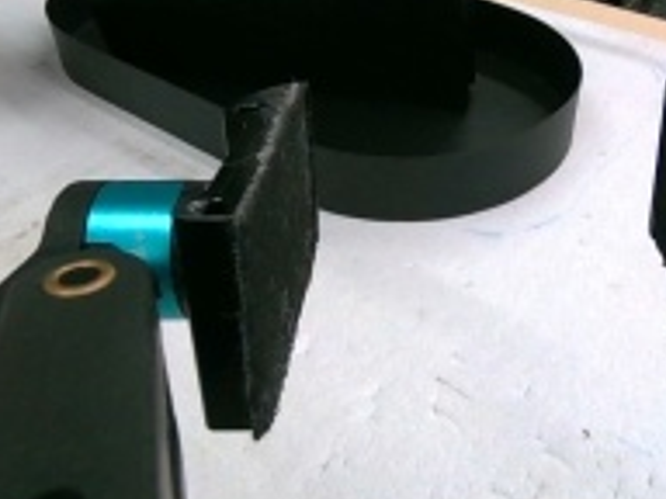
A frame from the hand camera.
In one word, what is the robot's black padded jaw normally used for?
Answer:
Gripping
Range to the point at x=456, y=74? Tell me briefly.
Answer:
Maybe 33.7 centimetres.
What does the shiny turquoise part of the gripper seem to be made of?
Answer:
Coloured metal, perhaps anodised aluminium
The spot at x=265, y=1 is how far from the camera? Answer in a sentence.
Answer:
It's about 34.1 centimetres away.
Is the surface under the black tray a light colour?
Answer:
Yes, the surface is white or pale grey.
